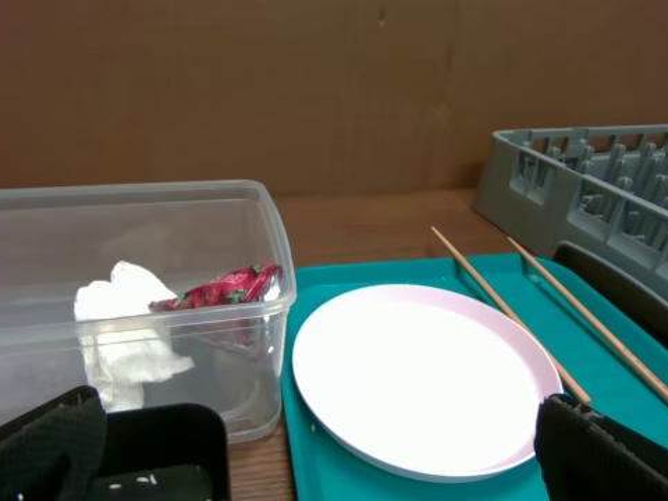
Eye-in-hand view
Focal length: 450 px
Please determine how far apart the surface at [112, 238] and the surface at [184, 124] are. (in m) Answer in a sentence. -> It comes to 0.227 m.
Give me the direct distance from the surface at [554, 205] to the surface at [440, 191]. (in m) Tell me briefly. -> About 0.200 m.
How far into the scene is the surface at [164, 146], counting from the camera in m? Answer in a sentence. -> It's roughly 0.562 m from the lens.
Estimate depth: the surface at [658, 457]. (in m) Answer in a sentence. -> I'd estimate 0.067 m.
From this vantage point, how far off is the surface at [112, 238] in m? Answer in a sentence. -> That's 0.379 m.
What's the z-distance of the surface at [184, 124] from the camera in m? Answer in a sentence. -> I'd estimate 0.553 m.
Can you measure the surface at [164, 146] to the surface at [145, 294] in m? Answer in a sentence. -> My estimate is 0.277 m.
